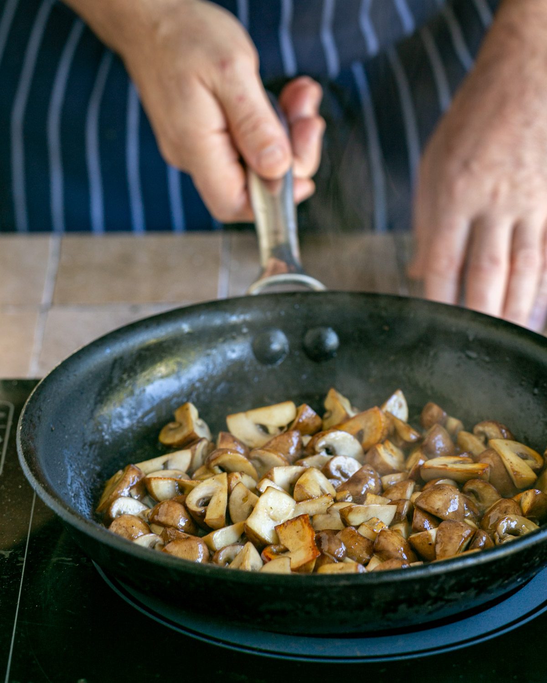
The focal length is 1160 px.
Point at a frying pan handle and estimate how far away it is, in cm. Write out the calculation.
Position in the image: (277, 230)
Opposite edges: (269, 94), (284, 287)
Apparent size = √((284 − 269)² + (287 − 94)²) = 194 px
Real size ≈ 10.7 cm
Distance from the camera = focal length × real size ÷ apparent size = 1160 × 10.7 ÷ 194 = 64.0 cm
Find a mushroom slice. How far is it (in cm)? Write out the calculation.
Position in the image: (454, 469)
Opposite edges: (420, 468), (489, 470)
Apparent size = √((489 − 420)² + (470 − 468)²) = 69 px
Real size ≈ 3.1 cm
Distance from the camera = focal length × real size ÷ apparent size = 1160 × 3.1 ÷ 69 = 52.1 cm
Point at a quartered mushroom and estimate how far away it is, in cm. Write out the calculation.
Position in the image: (261, 423)
Opposite edges: (231, 433), (295, 411)
Apparent size = √((295 − 231)² + (433 − 411)²) = 68 px
Real size ≈ 3.4 cm
Distance from the camera = focal length × real size ÷ apparent size = 1160 × 3.4 ÷ 68 = 58.0 cm
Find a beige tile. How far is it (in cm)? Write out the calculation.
Position in the image: (138, 268)
Opposite edges: (57, 274), (219, 264)
Apparent size = √((219 − 57)² + (274 − 264)²) = 162 px
Real size ≈ 11.8 cm
Distance from the camera = focal length × real size ÷ apparent size = 1160 × 11.8 ÷ 162 = 84.5 cm
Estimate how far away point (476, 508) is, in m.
0.51
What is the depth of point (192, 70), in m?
0.69
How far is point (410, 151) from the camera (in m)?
0.87
